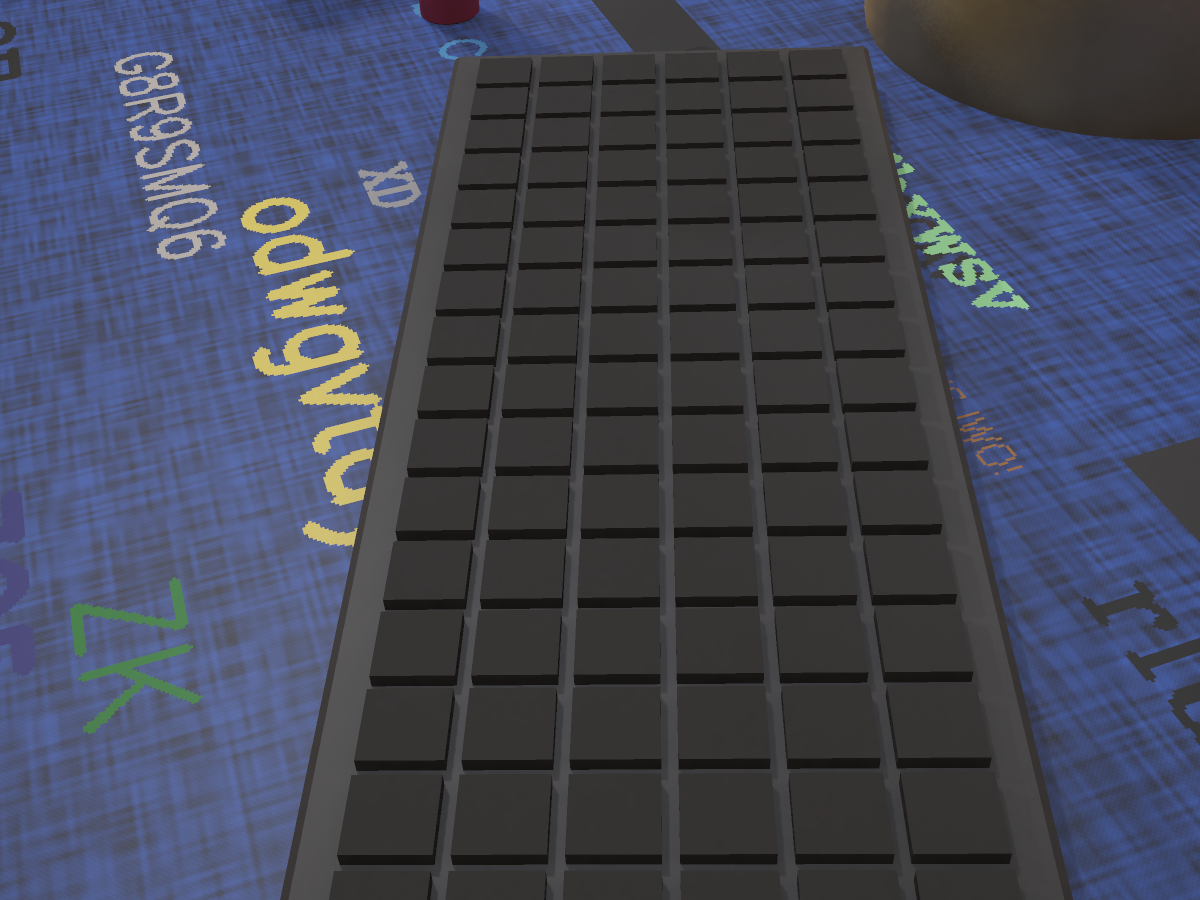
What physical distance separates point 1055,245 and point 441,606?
0.679 ft

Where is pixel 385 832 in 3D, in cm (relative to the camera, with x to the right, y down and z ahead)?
(-3.6, 6.4, 24.6)

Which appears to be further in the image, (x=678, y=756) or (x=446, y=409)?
(x=446, y=409)

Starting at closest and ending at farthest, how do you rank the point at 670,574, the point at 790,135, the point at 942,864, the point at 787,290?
the point at 942,864 → the point at 670,574 → the point at 787,290 → the point at 790,135

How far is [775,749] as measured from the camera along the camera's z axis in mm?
259

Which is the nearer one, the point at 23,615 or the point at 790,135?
the point at 23,615

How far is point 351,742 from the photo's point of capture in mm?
264

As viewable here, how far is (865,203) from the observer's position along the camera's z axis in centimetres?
38.3

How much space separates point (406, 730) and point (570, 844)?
38mm

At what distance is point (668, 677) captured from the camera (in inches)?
10.72

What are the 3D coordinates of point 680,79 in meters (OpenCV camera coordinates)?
(0.024, -0.111, 0.439)

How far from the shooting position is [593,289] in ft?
1.18

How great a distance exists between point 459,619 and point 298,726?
38mm

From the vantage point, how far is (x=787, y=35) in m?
0.49

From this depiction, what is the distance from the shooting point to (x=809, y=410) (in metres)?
0.33

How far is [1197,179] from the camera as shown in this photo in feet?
1.37

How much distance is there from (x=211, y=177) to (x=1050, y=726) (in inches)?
11.49
